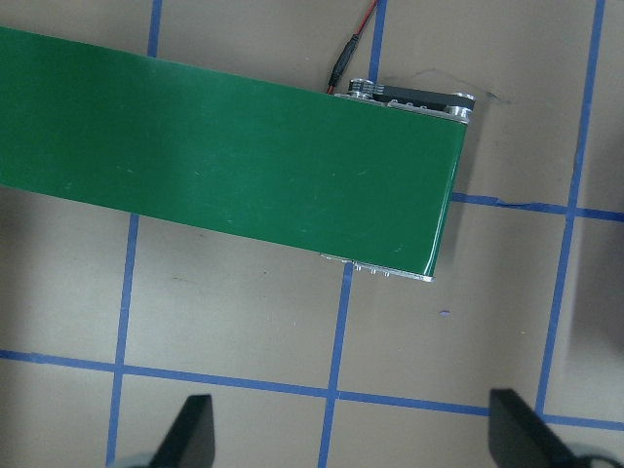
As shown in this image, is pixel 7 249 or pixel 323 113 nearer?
pixel 323 113

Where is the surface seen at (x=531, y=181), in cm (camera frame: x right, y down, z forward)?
(23.8, -5.5, 50.1)

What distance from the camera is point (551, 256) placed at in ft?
1.660

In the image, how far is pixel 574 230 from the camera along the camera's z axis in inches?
19.85

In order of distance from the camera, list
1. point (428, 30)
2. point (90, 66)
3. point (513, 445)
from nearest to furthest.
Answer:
point (513, 445) < point (90, 66) < point (428, 30)

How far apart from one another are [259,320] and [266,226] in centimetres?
13.2

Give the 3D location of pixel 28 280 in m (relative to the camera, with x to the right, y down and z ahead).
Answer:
(-0.328, 0.056, 0.508)

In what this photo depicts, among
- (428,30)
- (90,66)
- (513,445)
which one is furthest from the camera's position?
(428,30)

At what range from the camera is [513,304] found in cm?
51.0

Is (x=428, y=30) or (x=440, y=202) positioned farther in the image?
(x=428, y=30)

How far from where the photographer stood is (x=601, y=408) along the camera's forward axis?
0.517 meters

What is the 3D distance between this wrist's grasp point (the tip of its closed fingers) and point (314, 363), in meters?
0.366

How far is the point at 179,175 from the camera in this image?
1.415 ft

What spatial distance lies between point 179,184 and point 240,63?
0.521ft

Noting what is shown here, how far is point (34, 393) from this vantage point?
1.696 feet

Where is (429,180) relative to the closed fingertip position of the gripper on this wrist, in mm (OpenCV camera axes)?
(95, -108, 269)

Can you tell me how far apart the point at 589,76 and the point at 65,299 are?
0.636 meters

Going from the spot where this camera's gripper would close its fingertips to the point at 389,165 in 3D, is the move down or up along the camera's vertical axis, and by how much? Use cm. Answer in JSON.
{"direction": "up", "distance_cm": 12.3}

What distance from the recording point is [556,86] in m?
0.494

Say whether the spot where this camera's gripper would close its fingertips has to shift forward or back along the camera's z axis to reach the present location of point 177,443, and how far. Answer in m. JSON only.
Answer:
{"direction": "back", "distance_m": 0.045}

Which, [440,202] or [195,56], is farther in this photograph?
[195,56]

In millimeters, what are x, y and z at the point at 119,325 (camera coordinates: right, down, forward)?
(-226, 107, 512)

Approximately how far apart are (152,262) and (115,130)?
0.503 feet

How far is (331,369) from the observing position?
0.514 m

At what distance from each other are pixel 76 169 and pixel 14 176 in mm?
61

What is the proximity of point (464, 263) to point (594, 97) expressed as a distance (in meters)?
0.232

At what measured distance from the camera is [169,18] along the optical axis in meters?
0.489
